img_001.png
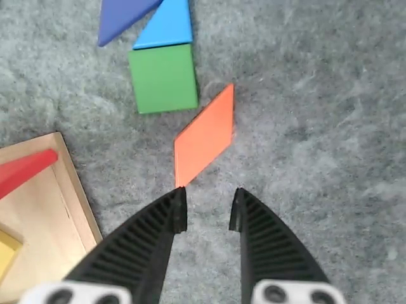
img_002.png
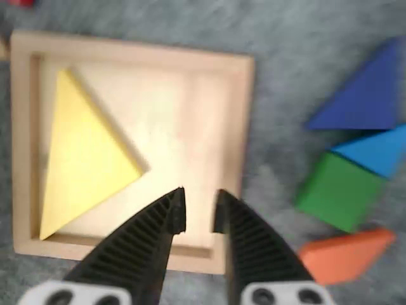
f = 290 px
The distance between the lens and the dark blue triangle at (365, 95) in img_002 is 151 mm.
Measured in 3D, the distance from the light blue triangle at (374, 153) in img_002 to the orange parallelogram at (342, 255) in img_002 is 60 mm.
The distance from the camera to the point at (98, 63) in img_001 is 173 mm.
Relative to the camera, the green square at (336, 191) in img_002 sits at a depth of 156 mm.
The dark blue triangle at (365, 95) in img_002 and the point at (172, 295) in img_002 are 159 mm apart.
